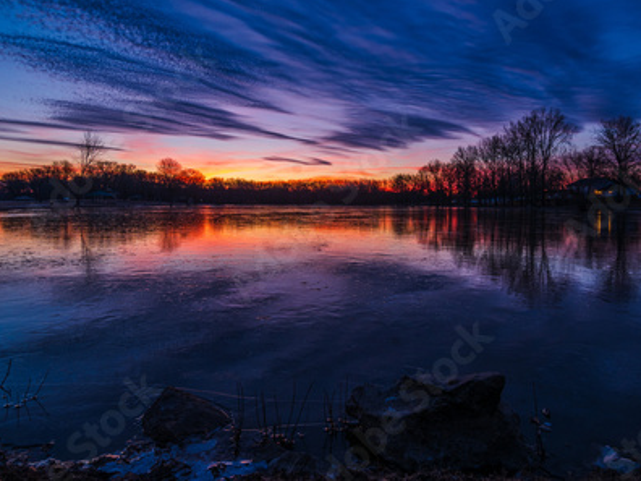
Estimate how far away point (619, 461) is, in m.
3.488
